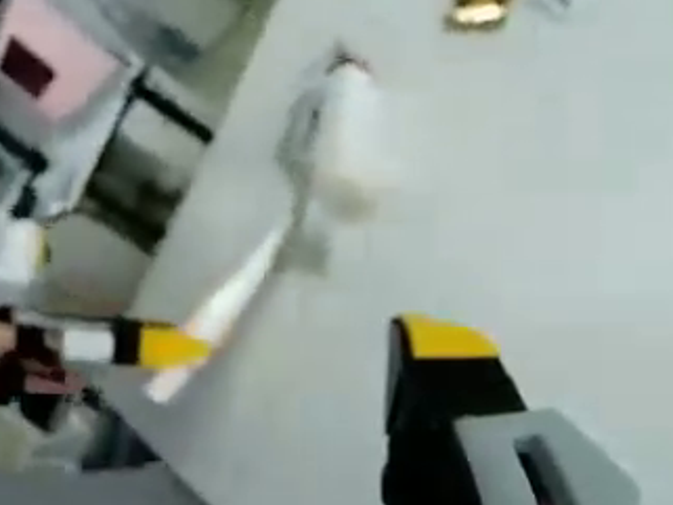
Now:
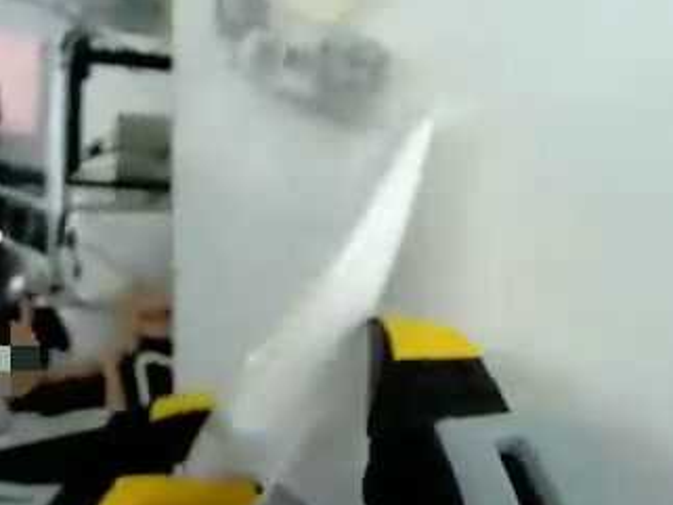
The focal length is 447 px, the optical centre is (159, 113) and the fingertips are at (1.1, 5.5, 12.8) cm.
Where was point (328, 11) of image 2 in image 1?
[355, 201]
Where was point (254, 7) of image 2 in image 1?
[309, 161]
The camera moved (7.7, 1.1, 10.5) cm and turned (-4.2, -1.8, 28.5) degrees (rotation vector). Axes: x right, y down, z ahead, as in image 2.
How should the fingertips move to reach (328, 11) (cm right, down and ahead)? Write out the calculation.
Match in image 1: (355, 201)
Lens distortion: too large to triangulate
Estimated depth ~ 17.1 cm
Right of the camera ~ 6.9 cm
Down from the camera ~ -4.2 cm
Offset = (right, down, depth) - fingertips = (6.9, -4.2, 17.1) - (1.1, 5.5, 12.8) = (5.8, -9.7, 4.3) cm
Between the fingers? no
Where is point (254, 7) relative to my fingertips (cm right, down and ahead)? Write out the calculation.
Match in image 1: (309, 161)
Lens distortion: small
Corrected for the turn = (309, 161) rotated by (4.2, 1.8, -28.5) degrees = (321, 48)
Parallax in x = 321 - 254 = 67 px
Pixels from centre = 321 - 159 = 162 px
Depth = (focal length * move right - pixels from centre * move ahead) / parallax = (447 * 7.7 - 162 * 10.5) / 67 = (3441.9 - 1701) / 67 = 1740.9 / 67 = 26.0 cm
Right of the camera ~ 5.7 cm
Down from the camera ~ -6.4 cm
Offset = (right, down, depth) - fingertips = (5.7, -6.4, 26.0) - (1.1, 5.5, 12.8) = (4.6, -11.9, 13.2) cm
Between the fingers? no
